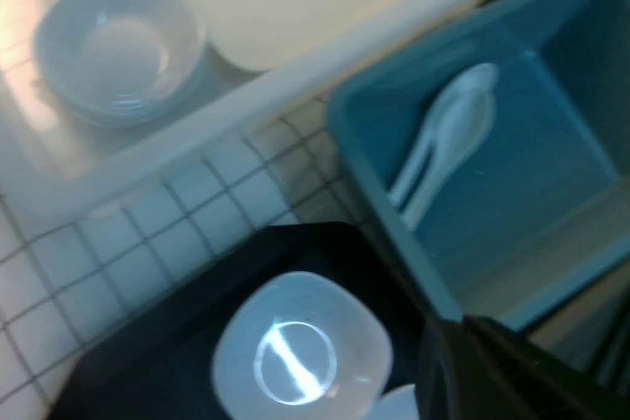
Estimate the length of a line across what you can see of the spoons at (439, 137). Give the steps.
True size ≈ 5.0 cm
Endpoints: (422, 124), (467, 158)
Size in pixels = √((467 - 422)² + (158 - 124)²) = 56 px
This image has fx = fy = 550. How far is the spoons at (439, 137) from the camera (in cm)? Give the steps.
Depth = focal length × true size / size in pixels = 550 × 5.0 / 56 = 49.1 cm
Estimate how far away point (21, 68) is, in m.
0.481
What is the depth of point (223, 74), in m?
0.497
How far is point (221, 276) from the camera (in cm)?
43.0
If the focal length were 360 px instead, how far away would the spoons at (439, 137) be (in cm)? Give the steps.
Depth = focal length × true size / size in pixels = 360 × 5.0 / 56 = 32.1 cm
